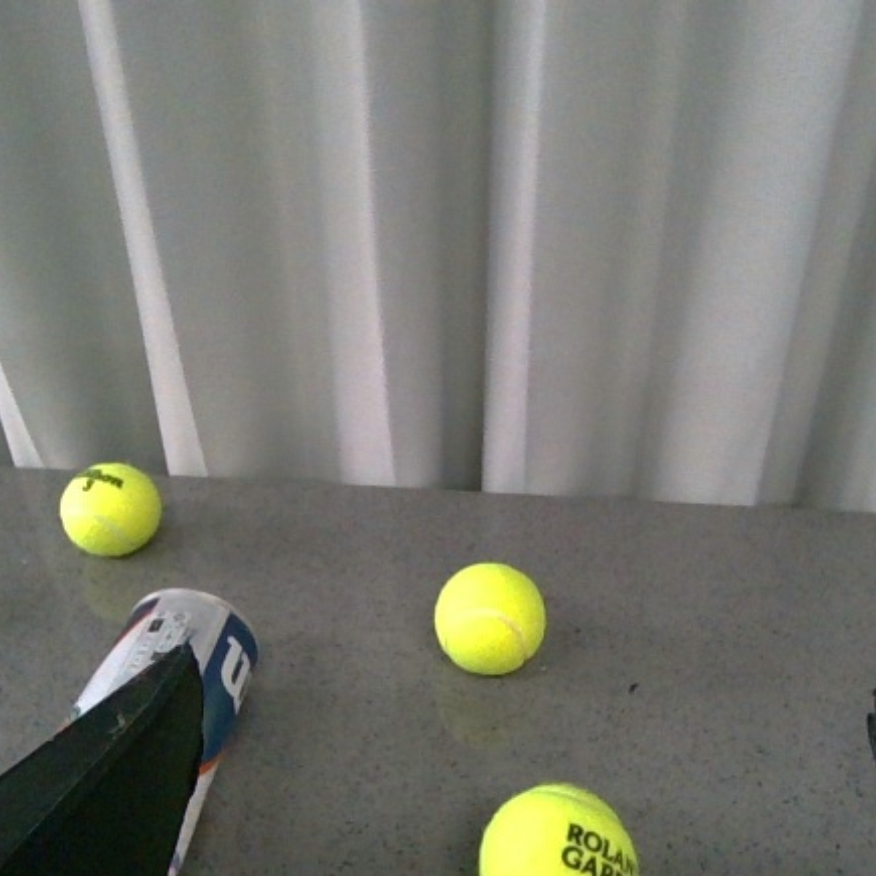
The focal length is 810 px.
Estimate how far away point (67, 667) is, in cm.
50.3
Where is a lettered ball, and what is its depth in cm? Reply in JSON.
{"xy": [109, 504], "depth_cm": 56.9}
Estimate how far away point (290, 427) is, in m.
0.718
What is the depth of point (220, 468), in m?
0.715
